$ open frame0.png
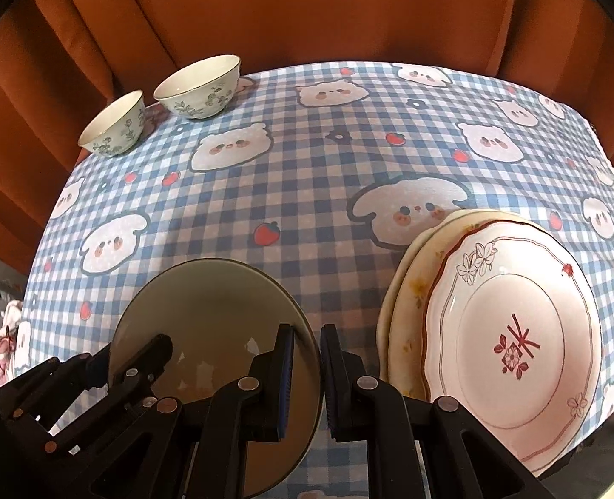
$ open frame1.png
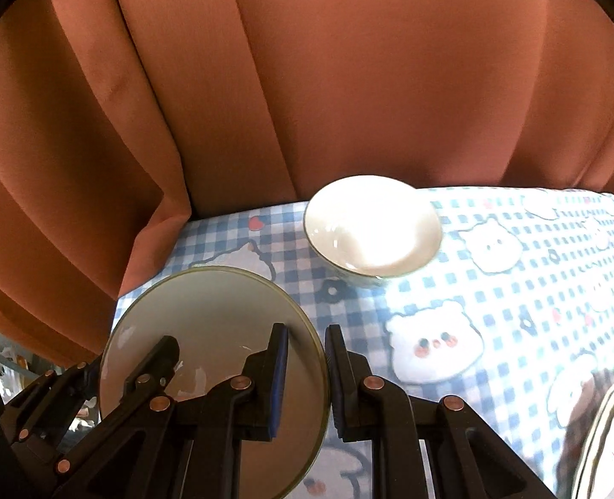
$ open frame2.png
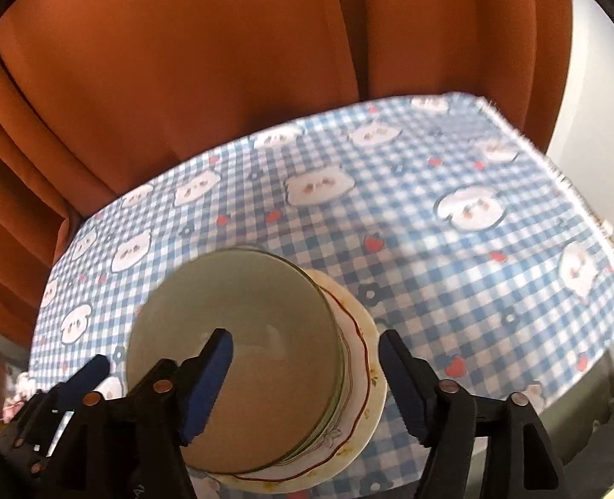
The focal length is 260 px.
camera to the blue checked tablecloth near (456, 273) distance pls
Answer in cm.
25.0cm
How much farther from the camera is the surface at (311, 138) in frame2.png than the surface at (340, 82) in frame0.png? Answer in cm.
11.5cm
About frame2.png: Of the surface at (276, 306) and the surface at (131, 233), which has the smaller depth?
the surface at (276, 306)
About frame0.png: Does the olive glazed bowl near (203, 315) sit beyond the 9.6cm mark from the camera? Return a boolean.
true
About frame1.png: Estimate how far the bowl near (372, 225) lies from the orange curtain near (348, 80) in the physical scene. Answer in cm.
15.4cm
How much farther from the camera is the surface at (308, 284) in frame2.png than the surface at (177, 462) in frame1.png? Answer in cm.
8.3cm
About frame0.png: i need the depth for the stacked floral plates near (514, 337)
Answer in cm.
13.4cm
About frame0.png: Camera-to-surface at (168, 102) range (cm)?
25.6cm
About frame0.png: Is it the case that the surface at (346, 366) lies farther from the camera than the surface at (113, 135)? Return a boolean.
false
